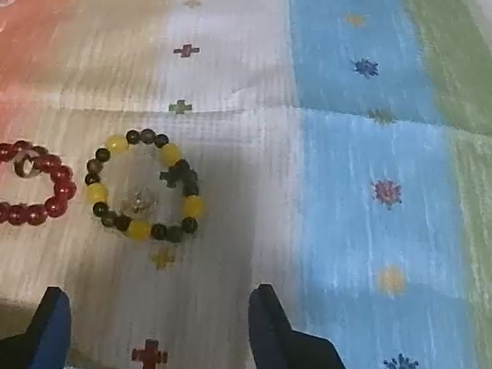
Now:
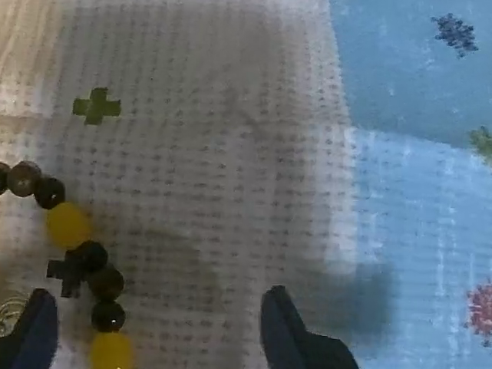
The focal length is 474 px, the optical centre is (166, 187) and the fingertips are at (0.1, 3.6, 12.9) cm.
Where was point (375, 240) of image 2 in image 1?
[313, 152]
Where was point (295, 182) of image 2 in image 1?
[273, 130]
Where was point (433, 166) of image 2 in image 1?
[344, 123]
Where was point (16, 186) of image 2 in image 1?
[144, 139]
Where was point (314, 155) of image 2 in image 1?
[281, 119]
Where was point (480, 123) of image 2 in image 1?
[374, 105]
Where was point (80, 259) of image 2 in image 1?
[176, 170]
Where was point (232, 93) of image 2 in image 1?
[244, 97]
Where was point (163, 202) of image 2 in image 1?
[214, 143]
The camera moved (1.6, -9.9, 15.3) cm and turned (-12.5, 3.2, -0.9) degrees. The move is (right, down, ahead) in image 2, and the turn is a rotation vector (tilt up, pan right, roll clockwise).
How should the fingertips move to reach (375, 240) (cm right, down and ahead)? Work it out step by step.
Same point in image 1: (313, 152)
Lens distortion: noticeable, but triangulation still works here
Corrected for the turn = (313, 152) rotated by (12.5, -3.2, 0.9) degrees = (291, 48)
Shift in y = 48 - 240 = -192 px
Pixels from centre = 48 - 187 = -139 px
Depth = (focal length * move down - pixels from centre * move ahead) / shift = (474 * (-9.9) - (-139) * 15.3) / (-192) = (-4692.6 - (-2126.7)) / (-192) = -2565.9 / (-192) = 13.4 cm
Right of the camera ~ 6.3 cm
Down from the camera ~ 1.6 cm
From the fingertips = (right, down, depth) - fingertips = (6.3, 1.6, 13.4) - (0.1, 3.6, 12.9) = (6.2, -2.0, 0.5) cm
Between the fingers? no
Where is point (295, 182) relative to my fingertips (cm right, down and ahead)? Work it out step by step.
Same point in image 1: (273, 130)
Lens distortion: small
Corrected for the turn = (273, 130) rotated by (12.5, -3.2, 0.9) degrees = (252, 23)
Shift in y = 23 - 182 = -159 px
Pixels from centre = 23 - 187 = -164 px
Depth = (focal length * move down - pixels from centre * move ahead) / shift = (474 * (-9.9) - (-164) * 15.3) / (-159) = (-4692.6 - (-2509.2)) / (-159) = -2183.4 / (-159) = 13.7 cm
Right of the camera = (x - centre x) * depth / focal length = (295 - 166) * 13.7 / 474 = 3.7 cm
Down from the camera = (y - centre y) * depth / focal length = (182 - 187) * 13.7 / 474 = -0.1 cm
From the fingertips = (right, down, depth) - fingertips = (3.7, -0.1, 13.7) - (0.1, 3.6, 12.9) = (3.6, -3.7, 0.8) cm
Between the fingers? no
